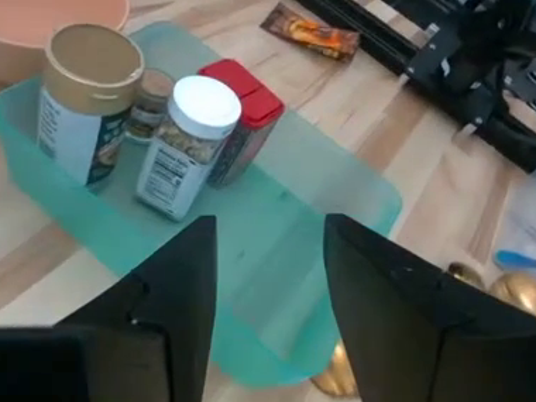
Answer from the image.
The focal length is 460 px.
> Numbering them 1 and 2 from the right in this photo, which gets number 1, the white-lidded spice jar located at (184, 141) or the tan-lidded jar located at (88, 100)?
the white-lidded spice jar
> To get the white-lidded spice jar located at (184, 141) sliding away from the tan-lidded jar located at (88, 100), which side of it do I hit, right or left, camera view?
left
